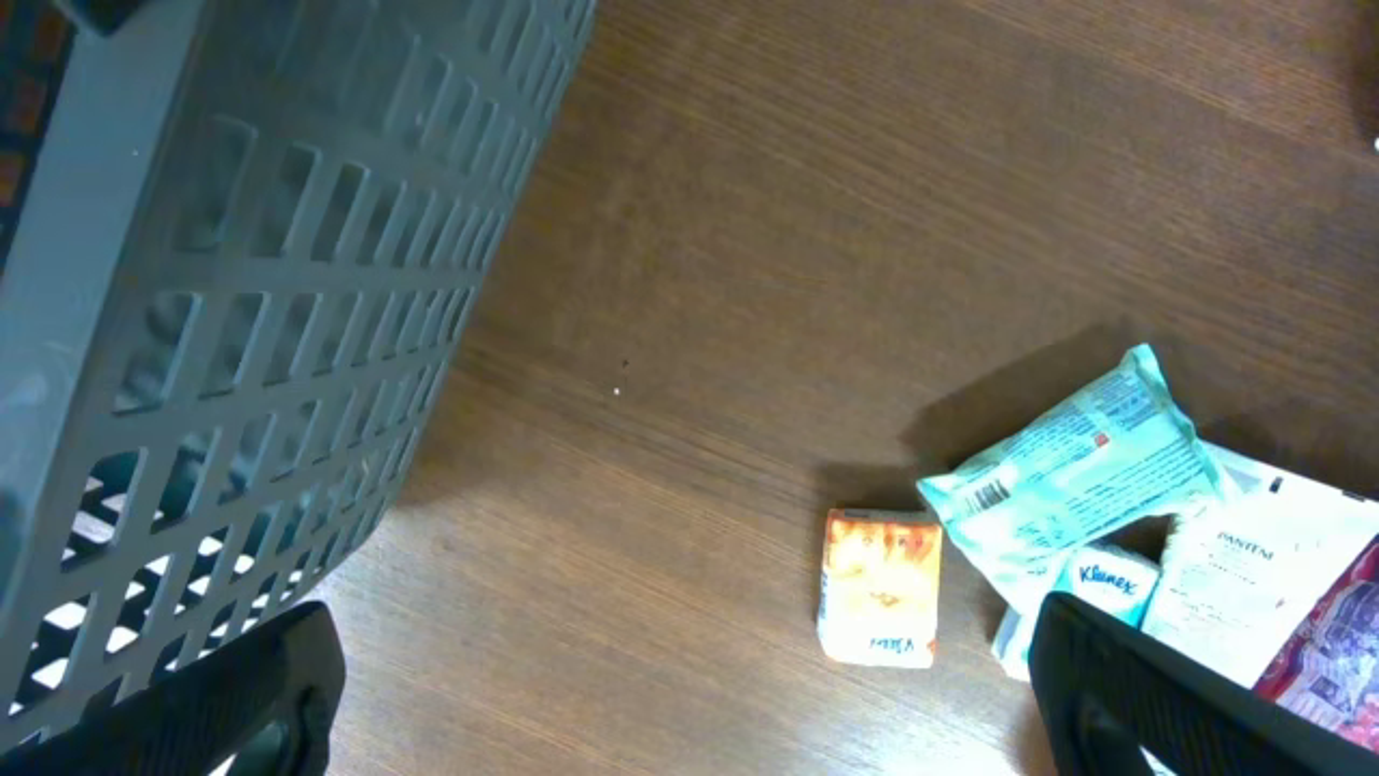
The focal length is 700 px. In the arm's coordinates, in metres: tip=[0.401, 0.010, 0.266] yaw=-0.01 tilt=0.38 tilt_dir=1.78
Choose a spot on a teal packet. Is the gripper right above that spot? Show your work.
Teal packet: pixel (1108, 462)
Spot straight below the gripper: (736, 410)
Offset right in the image ≈ 0.170 m
Offset up in the image ≈ -0.015 m
Image right, in the arm's axes = (cos(yaw), sin(yaw)) = (cos(-0.01), sin(-0.01)) = (1.000, -0.010)
Image up, in the arm's axes = (-sin(yaw), cos(yaw)) = (0.010, 1.000)
Move = offset right × image right + offset up × image up = 0.170 × (1.000, -0.010) + (-0.015) × (0.010, 1.000) = (0.170, -0.017) m
New position = tip + move = (0.401, 0.010) + (0.170, -0.017) = (0.571, -0.007) m
Length of the move = √(0.170² + (-0.017)²) = 0.171 m
Lined up (within 0.02 m)? 0.171 ≥ 0.02, so no
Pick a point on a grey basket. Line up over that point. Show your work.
Grey basket: pixel (294, 141)
Spot straight below the gripper: (736, 410)
Offset right in the image ≈ -0.098 m
Offset up in the image ≈ 0.084 m
Image right, in the arm's axes = (cos(yaw), sin(yaw)) = (cos(-0.01), sin(-0.01)) = (1.000, -0.010)
Image up, in the arm's axes = (-sin(yaw), cos(yaw)) = (0.010, 1.000)
Move = offset right × image right + offset up × image up = -0.098 × (1.000, -0.010) + 0.084 × (0.010, 1.000) = (-0.097, 0.085) m
New position = tip + move = (0.401, 0.010) + (-0.097, 0.085) = (0.304, 0.095) m
Length of the move = √((-0.097)² + 0.085²) = 0.129 m
Already lined up (within 0.02 m)? 0.129 ≥ 0.02, so no
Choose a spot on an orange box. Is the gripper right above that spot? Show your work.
Orange box: pixel (884, 546)
Spot straight below the gripper: (736, 410)
Offset right in the image ≈ 0.075 m
Offset up in the image ≈ -0.062 m
Image right, in the arm's axes = (cos(yaw), sin(yaw)) = (cos(-0.01), sin(-0.01)) = (1.000, -0.010)
Image up, in the arm's axes = (-sin(yaw), cos(yaw)) = (0.010, 1.000)
Move = offset right × image right + offset up × image up = 0.075 × (1.000, -0.010) + (-0.062) × (0.010, 1.000) = (0.074, -0.063) m
New position = tip + move = (0.401, 0.010) + (0.074, -0.063) = (0.475, -0.053) m
Length of the move = √(0.074² + (-0.063)²) = 0.097 m
Lined up (within 0.02 m)? 0.097 ≥ 0.02, so no
